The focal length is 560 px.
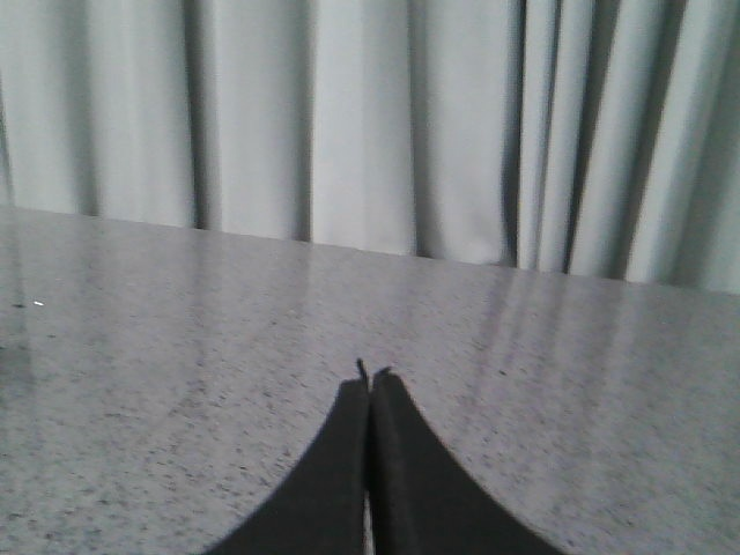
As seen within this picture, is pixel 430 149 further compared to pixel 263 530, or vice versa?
pixel 430 149

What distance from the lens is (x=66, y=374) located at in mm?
359

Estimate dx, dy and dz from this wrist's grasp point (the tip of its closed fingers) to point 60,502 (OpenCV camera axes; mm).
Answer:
(-140, 73, 136)

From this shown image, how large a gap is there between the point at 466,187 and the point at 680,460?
40.9 centimetres

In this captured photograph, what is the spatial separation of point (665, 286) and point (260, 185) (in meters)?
0.47

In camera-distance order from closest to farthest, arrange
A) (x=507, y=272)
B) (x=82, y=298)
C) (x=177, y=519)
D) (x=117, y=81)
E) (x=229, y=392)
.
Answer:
(x=177, y=519) < (x=229, y=392) < (x=82, y=298) < (x=507, y=272) < (x=117, y=81)

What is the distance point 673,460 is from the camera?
12.12 inches

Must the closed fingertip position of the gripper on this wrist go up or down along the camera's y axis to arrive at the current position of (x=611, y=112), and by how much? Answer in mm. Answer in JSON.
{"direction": "up", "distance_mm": 189}

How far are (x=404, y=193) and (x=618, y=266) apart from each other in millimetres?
256

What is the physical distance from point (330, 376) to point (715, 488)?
0.22 metres

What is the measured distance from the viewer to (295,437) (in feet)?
1.01

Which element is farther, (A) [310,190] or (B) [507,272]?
(A) [310,190]

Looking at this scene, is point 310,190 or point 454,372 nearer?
point 454,372

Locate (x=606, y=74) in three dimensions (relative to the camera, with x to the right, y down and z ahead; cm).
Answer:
(23.8, -19.5, 58.5)

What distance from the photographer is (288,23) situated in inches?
25.46

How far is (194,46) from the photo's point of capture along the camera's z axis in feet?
2.25

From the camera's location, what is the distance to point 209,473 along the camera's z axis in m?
0.28

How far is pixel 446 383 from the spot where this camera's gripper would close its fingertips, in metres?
0.27

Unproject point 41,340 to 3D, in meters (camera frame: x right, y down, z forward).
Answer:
(-0.235, 0.053, 0.403)

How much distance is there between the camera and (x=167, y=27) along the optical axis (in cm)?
65.8

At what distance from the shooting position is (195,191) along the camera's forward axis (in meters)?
0.73

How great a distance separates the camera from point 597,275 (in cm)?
64.2

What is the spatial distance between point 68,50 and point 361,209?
1.399 ft

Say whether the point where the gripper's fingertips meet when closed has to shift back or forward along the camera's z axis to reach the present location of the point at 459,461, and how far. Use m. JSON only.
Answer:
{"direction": "forward", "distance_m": 0.180}

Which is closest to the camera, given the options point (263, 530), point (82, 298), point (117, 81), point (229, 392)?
point (263, 530)

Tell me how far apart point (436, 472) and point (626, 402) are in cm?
32.9

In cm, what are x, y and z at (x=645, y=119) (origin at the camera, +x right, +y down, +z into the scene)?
(28.4, -15.2, 59.8)
